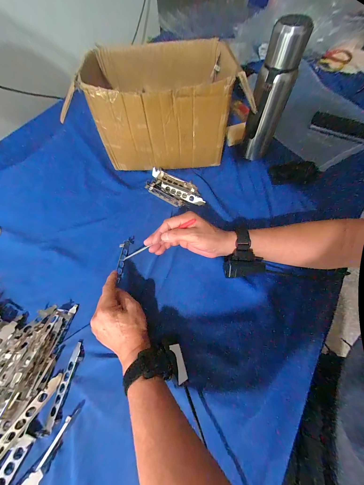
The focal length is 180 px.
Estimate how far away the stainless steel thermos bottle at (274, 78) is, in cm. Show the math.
Edge pixels: (298, 13), (249, 160)
Real size: about 33.6 cm
Size in pixels = sqrt((298 - 249)^2 + (160 - 13)^2) = 155 px
Depth = focal length * real size / size in pixels = 180 * 33.6 / 155 = 39.0 cm
